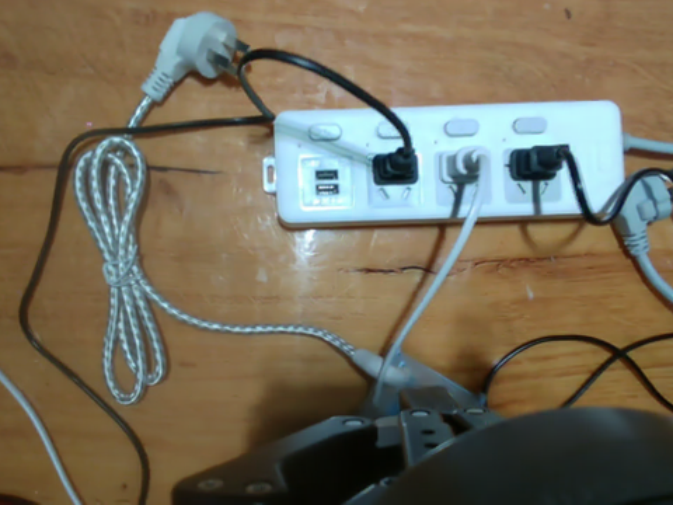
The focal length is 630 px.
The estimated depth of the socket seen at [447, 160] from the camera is 0.387 m.
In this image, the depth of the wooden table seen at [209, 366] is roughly 0.408 m.
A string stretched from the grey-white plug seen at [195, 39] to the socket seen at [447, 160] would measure 0.171 m.
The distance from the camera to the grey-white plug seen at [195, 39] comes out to 0.386 m.
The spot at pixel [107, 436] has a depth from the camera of 0.402 m.
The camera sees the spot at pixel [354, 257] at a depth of 0.417 m.
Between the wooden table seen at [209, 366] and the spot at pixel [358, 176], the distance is 0.155 m.
